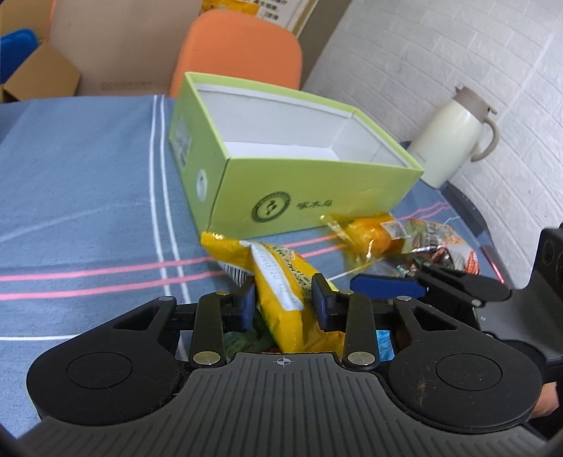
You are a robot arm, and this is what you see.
From the camera's viewpoint, is the cream jug at column 453, row 135 closer in than the point at column 235, row 123? Reply YES or NO. NO
I'd like to know how much farther the orange chair at column 239, row 49 is than the point at column 316, row 111 from where the camera is. Use inches. A rough figure will do. Use a full sentence. Depth-wise, the orange chair at column 239, row 49 exceeds the point at column 316, row 111 by 8 inches.
By how much does the camera's distance to the point at column 191, row 15 exceed its distance to the point at column 354, row 343? Use inches. A rough figure will do. Use a full sentence. The depth gap between the point at column 354, row 343 and the farther point at column 191, row 15 is 18 inches.
In terms of distance to the camera, which is greater: the point at column 264, row 281 or the point at column 458, row 31? Use a full sentence. When the point at column 264, row 281 and the point at column 458, row 31 are compared by camera distance, the farther is the point at column 458, row 31.
distance from camera to the point at column 498, row 205? Use inches. A rough figure will do. Use a full sentence. The point at column 498, row 205 has a depth from the camera of 20 inches.
